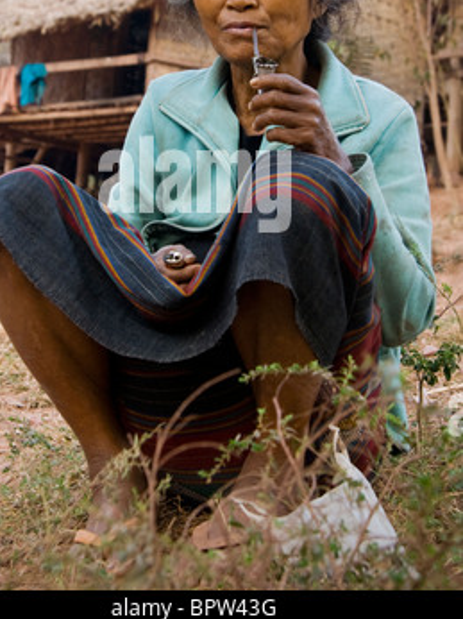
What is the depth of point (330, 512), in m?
1.312
